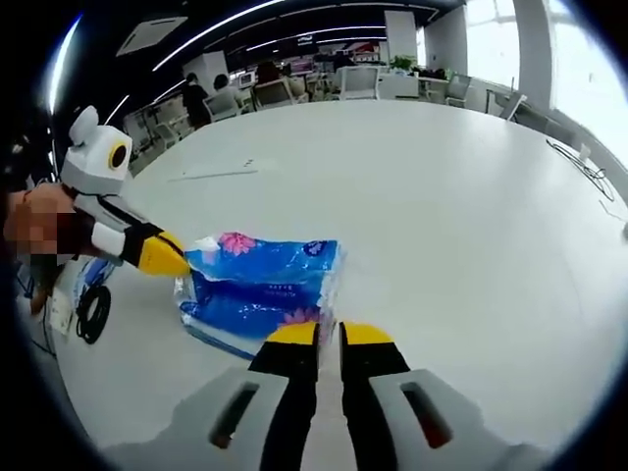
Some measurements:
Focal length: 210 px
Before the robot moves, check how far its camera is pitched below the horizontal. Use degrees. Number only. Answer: 45
